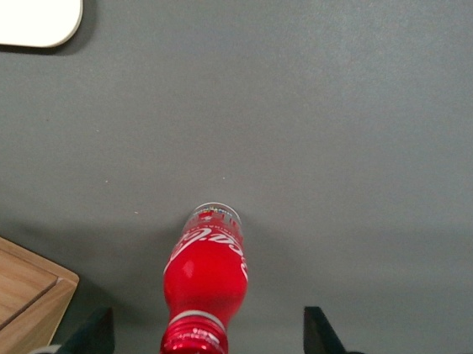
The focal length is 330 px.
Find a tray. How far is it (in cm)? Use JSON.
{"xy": [15, 22], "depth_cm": 26.1}
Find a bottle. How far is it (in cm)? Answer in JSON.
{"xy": [204, 290], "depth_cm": 16.6}
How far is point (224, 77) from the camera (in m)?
0.275
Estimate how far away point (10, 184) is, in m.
0.293
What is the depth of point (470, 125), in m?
0.285
